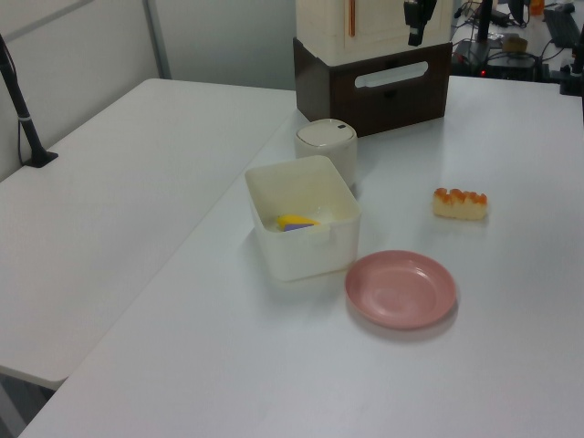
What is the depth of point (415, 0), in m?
1.061
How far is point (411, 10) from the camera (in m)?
1.062
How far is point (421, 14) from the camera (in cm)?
109.5
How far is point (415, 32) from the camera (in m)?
1.118
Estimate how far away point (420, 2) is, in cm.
107.2
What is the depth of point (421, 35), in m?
1.139
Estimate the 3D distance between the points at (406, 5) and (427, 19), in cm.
9.0
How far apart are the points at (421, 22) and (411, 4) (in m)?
0.060
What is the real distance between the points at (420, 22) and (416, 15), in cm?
3.8
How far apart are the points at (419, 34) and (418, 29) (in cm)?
0.9
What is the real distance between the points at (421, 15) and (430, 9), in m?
0.031
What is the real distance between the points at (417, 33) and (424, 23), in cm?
2.7
